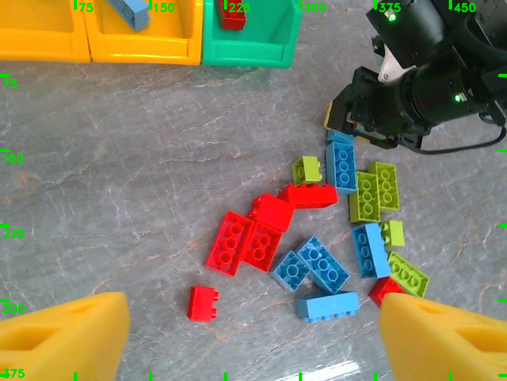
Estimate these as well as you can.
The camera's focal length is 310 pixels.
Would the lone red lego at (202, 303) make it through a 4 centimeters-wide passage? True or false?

True

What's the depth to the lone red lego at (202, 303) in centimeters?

Its depth is about 29.8 centimeters.

